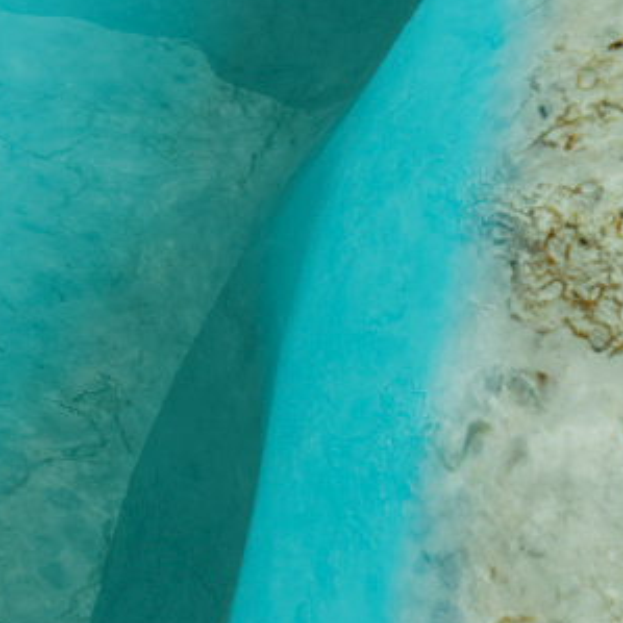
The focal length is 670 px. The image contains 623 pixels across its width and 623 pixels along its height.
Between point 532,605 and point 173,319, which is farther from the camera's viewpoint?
point 173,319

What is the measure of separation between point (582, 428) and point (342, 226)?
10.7 feet

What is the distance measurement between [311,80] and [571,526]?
1060 centimetres

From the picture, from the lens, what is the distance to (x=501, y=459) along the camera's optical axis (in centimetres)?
468

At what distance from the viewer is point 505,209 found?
516 cm

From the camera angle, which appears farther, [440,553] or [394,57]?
[394,57]

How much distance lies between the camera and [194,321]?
12531 millimetres

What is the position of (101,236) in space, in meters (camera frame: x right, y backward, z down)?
(-3.71, -12.31, -1.43)

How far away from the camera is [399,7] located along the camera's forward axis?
12.7m

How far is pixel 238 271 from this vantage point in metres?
11.7

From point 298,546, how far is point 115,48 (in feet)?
33.9

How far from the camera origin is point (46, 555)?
13.3 m

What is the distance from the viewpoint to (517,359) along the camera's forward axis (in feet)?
15.7

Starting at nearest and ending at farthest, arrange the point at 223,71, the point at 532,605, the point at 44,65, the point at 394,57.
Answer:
the point at 532,605 < the point at 394,57 < the point at 44,65 < the point at 223,71

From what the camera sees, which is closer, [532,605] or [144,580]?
[532,605]

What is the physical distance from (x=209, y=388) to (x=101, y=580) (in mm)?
4188

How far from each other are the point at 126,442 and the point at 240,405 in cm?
281

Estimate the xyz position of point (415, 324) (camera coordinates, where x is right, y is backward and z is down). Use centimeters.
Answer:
(89, -560, 8)

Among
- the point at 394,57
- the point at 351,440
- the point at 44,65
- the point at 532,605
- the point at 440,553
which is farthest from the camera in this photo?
the point at 44,65

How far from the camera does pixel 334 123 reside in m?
11.1

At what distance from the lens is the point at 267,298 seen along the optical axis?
10.6 m

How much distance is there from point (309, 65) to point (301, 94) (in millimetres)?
718

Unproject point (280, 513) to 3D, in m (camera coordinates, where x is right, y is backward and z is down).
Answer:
(-0.24, -6.48, 1.76)
